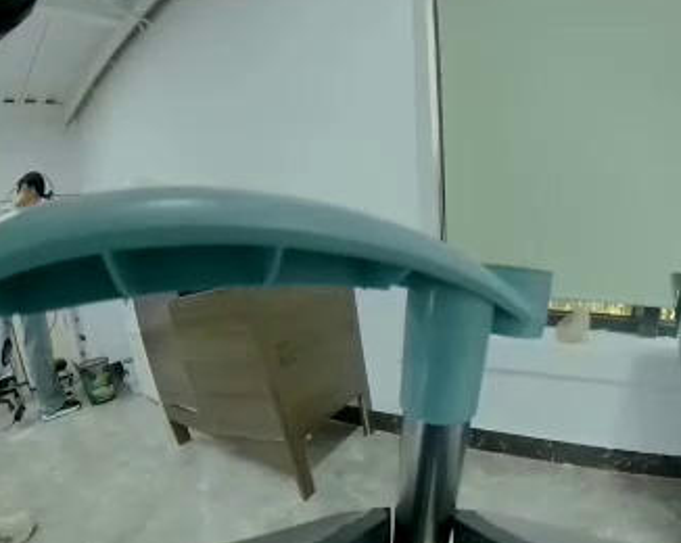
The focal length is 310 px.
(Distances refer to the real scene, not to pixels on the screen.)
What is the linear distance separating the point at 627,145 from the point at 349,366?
1.235 meters

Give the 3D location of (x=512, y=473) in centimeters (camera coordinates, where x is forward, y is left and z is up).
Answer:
(77.1, -54.3, -63.5)

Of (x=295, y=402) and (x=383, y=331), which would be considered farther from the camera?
(x=383, y=331)

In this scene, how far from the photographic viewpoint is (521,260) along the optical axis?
1.012 metres

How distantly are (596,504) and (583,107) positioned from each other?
128.3 cm

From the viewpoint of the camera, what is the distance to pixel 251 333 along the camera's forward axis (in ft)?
2.718

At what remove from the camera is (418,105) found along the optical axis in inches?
41.48

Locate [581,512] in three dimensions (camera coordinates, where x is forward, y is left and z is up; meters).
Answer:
(0.529, -0.650, -0.639)

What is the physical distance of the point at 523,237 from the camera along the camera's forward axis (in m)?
1.005

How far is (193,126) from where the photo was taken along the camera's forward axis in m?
1.775

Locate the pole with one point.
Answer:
(418,514)

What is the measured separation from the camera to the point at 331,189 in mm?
1240

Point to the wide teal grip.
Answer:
(218, 247)

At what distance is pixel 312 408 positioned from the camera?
0.939 metres

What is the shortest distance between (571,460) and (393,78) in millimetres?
1448

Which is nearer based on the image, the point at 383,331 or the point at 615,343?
the point at 615,343

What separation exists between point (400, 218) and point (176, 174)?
4.858ft

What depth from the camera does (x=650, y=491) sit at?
1.635ft
